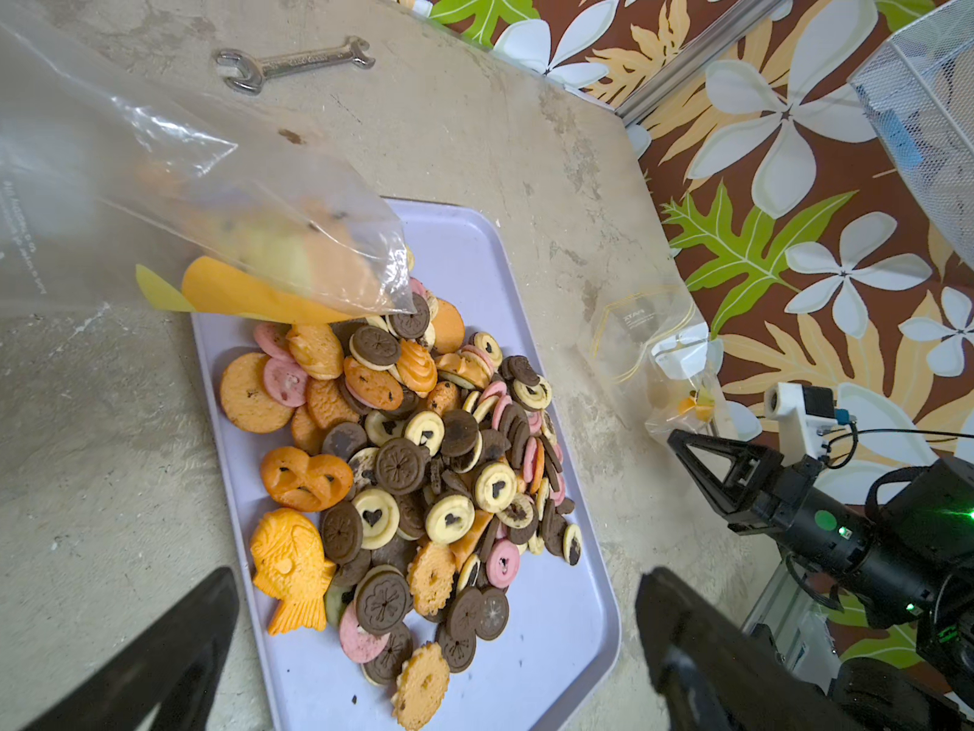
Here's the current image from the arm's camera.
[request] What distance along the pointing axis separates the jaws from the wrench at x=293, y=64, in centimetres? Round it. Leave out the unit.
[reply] 32
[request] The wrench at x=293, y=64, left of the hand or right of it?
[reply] left
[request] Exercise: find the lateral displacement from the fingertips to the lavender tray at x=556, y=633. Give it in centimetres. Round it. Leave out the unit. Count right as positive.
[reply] 9
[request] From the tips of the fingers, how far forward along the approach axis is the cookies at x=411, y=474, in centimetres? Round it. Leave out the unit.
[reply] 12
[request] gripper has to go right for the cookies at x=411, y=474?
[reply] No.
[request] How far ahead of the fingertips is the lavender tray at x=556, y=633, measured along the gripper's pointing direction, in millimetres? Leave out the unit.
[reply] 132
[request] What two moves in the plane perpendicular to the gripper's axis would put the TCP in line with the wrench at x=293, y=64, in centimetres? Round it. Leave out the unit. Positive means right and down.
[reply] -12, -14
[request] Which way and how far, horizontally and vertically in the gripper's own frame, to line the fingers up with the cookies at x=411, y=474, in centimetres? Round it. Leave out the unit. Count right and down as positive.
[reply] -2, 7
